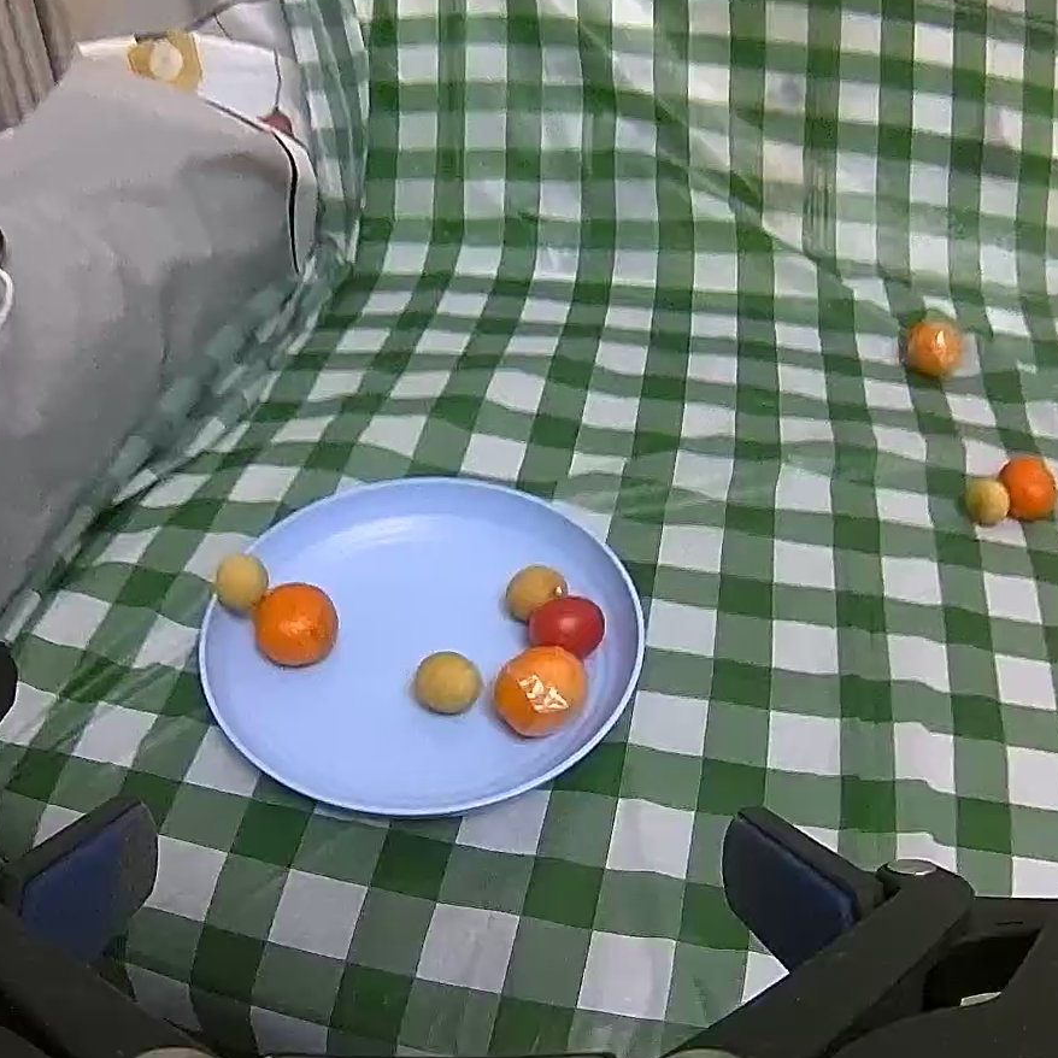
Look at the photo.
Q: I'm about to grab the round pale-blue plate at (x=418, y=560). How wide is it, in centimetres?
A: about 19.8 centimetres
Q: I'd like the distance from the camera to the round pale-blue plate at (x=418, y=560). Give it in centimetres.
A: about 45.4 centimetres
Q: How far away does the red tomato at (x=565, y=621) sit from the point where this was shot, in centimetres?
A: about 39.7 centimetres
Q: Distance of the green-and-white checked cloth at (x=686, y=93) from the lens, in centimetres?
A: about 60.0 centimetres
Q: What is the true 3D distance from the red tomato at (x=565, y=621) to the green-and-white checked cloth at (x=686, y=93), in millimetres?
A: about 469 millimetres
